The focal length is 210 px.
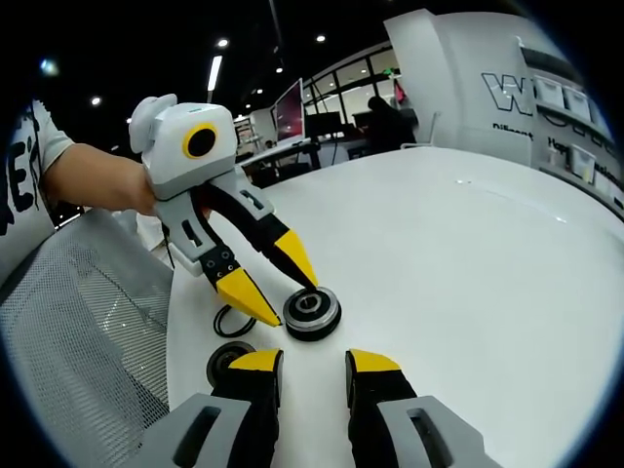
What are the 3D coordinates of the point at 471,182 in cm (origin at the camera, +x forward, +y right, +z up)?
(34.7, 35.4, 14.6)

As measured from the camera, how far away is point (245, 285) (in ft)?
0.418

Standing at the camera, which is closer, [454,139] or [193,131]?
[193,131]

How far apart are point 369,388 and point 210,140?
0.173 meters

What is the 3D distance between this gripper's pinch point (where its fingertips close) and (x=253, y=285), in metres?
0.057

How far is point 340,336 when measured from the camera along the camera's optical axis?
0.139 meters

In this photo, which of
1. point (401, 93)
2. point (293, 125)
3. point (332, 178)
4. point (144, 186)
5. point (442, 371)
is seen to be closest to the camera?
point (442, 371)

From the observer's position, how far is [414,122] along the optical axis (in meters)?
1.693

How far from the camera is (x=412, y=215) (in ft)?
0.883

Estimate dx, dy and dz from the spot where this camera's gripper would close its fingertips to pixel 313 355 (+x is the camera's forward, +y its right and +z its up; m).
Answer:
(0.004, -0.005, -0.013)

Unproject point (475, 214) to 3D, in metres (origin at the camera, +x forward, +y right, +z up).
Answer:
(0.237, 0.242, 0.051)

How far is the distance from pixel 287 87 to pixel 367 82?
5.972 ft

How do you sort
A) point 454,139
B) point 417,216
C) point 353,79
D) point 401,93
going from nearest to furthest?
1. point 417,216
2. point 454,139
3. point 401,93
4. point 353,79

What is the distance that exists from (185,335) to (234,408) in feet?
0.501

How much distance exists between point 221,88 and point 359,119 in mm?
2504

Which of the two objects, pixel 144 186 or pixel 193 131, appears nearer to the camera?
pixel 193 131

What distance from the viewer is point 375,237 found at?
24.1 centimetres

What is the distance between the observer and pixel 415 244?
0.212 m

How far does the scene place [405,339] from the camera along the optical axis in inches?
4.82

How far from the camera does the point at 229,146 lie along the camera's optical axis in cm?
14.0

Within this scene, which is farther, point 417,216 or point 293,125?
point 293,125

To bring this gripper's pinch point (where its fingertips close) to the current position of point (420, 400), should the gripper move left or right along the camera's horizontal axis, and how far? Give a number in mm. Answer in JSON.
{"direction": "right", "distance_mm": 31}

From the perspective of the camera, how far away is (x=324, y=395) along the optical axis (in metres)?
0.102

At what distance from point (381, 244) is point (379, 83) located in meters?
3.373

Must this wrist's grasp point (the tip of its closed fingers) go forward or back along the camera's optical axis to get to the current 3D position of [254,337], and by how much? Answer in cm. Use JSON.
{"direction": "forward", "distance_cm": 2.6}

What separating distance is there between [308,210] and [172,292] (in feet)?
0.865

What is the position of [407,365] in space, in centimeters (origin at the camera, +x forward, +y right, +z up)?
(10.6, 5.9, -7.5)
